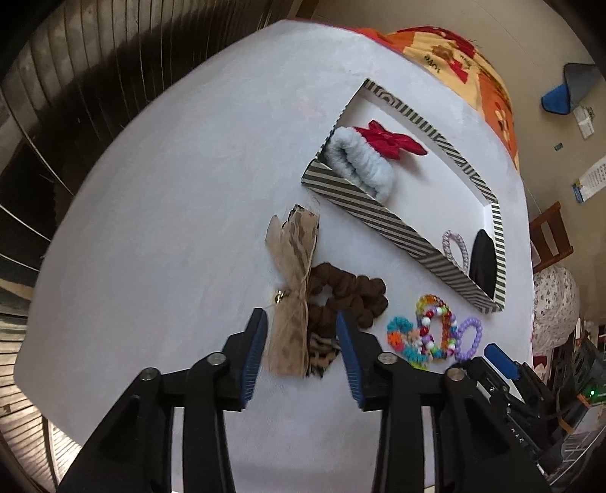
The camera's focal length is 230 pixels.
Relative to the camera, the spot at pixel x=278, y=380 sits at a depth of 15.8 centimetres.
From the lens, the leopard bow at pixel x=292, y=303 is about 15.2 centimetres away.
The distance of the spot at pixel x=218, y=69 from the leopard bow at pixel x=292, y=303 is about 29.5 centimetres.
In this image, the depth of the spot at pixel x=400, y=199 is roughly 25.3 centimetres.
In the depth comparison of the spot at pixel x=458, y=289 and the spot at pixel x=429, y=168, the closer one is the spot at pixel x=458, y=289.
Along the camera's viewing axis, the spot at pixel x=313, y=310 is 15.8 centimetres out.
